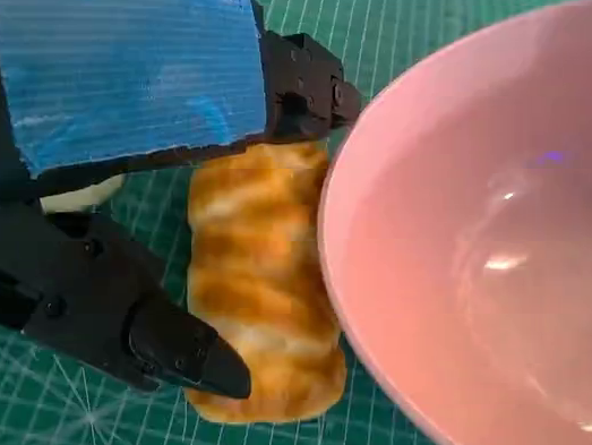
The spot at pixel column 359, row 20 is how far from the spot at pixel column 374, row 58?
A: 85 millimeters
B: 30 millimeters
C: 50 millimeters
B

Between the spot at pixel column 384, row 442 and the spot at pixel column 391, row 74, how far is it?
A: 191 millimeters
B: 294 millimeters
A

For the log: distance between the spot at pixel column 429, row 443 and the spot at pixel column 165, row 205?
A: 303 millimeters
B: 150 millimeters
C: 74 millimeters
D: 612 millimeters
B

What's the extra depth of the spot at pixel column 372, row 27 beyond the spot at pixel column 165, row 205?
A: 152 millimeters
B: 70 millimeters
B

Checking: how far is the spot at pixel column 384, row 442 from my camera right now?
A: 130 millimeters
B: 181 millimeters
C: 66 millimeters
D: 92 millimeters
B

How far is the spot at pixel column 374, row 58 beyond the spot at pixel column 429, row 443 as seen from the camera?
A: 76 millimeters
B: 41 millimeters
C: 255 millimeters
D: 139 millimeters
A

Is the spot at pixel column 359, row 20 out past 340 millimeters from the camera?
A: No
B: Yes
A

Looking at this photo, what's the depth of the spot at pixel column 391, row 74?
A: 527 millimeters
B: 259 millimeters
B

